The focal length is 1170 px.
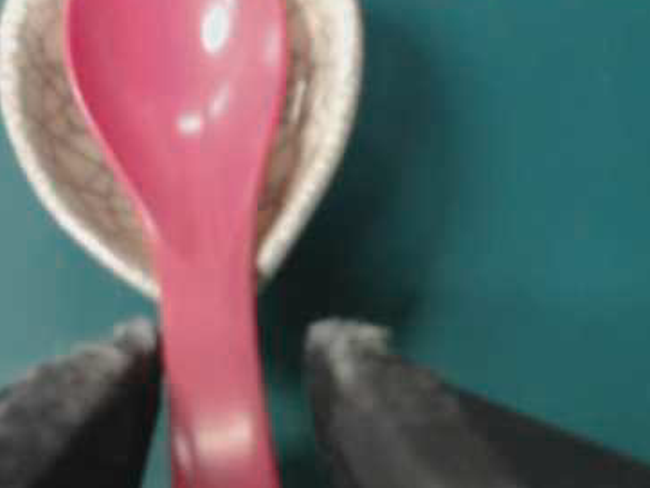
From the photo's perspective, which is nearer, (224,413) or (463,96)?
(224,413)

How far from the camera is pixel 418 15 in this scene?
240 millimetres

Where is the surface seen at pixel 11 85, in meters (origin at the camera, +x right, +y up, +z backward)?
(-0.053, 0.027, -0.199)

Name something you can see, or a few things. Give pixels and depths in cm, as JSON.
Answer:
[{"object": "spoon", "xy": [177, 65], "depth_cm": 20.2}]

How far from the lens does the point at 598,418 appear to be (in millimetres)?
191

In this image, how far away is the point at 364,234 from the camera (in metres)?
0.21

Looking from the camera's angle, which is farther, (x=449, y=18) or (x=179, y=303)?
(x=449, y=18)

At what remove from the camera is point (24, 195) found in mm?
224

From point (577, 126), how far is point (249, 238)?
0.08m

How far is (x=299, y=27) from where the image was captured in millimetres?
206

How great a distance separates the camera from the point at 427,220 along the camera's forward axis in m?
0.21

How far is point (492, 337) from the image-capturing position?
0.20 meters

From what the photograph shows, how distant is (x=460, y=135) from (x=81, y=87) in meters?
0.07

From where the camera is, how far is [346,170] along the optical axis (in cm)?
22.2

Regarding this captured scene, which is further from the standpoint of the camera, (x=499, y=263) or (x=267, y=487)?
(x=499, y=263)

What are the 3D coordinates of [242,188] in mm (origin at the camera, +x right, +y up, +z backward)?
(-13, 9, -186)

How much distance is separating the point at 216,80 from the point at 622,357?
82 mm

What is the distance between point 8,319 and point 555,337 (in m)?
0.10
